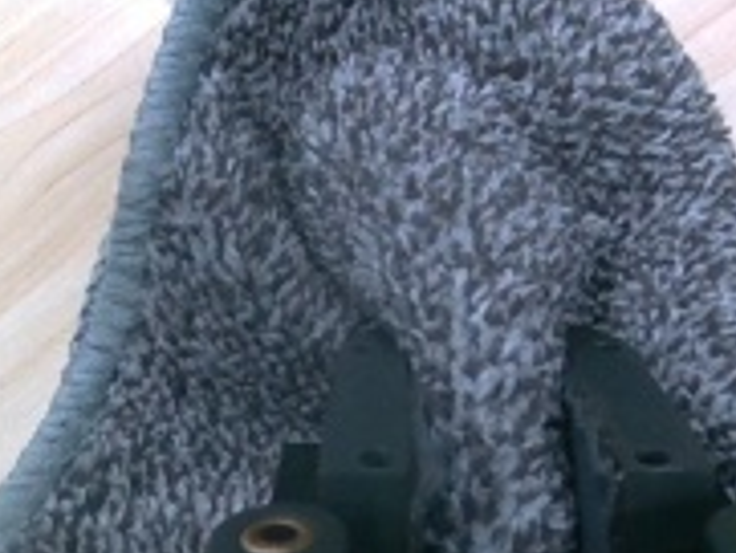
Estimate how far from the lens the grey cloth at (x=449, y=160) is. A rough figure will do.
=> 10 cm
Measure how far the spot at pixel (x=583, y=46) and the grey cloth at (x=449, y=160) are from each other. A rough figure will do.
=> 2 cm
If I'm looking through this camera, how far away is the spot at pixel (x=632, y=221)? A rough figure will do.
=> 10 cm
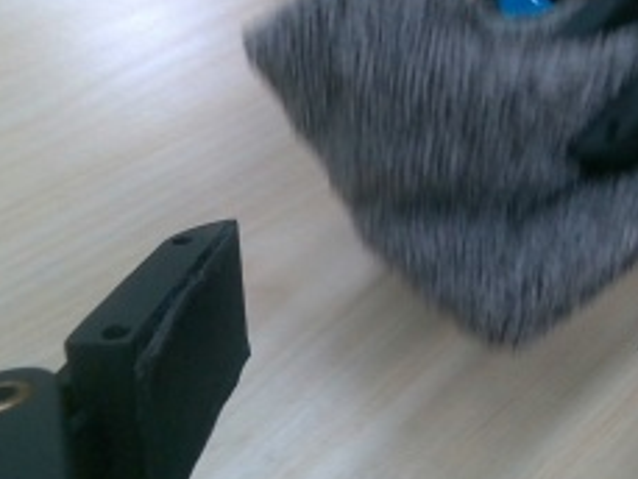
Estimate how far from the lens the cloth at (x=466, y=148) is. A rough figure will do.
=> 14 cm
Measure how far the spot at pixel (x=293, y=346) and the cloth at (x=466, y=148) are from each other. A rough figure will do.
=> 9 cm
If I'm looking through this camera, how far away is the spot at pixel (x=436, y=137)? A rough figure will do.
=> 14 cm
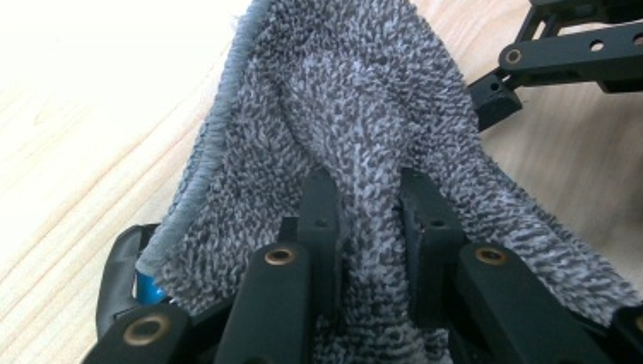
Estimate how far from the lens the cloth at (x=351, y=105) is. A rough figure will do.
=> 9 cm
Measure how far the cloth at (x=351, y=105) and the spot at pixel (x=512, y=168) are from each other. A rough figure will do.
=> 10 cm
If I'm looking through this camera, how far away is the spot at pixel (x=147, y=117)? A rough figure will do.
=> 18 cm
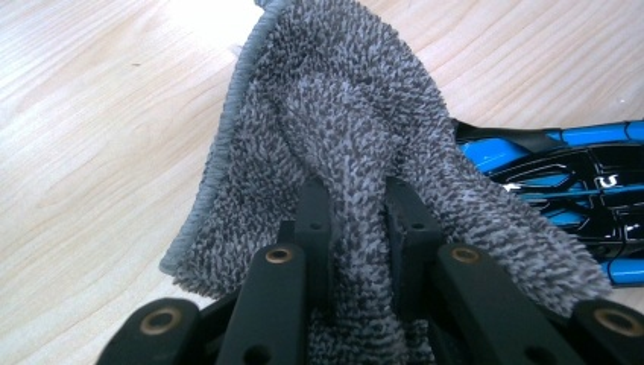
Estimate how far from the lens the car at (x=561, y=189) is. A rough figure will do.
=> 12 cm
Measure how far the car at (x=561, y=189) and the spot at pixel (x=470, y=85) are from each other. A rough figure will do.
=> 7 cm
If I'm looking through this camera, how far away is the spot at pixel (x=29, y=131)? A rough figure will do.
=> 18 cm
